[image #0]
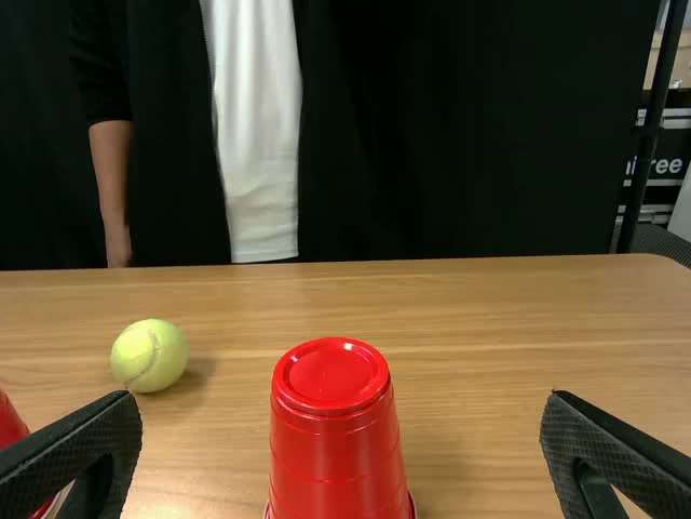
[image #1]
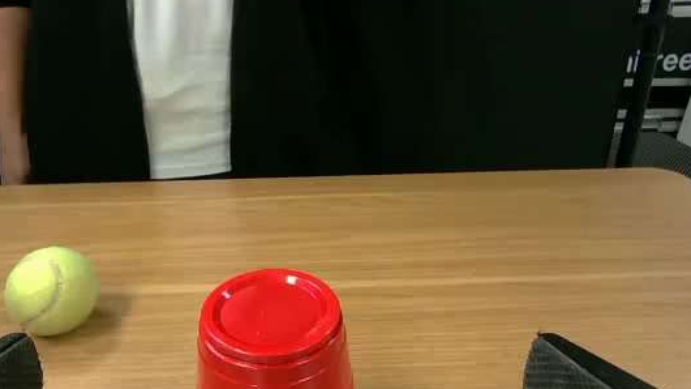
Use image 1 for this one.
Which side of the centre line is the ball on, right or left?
Left
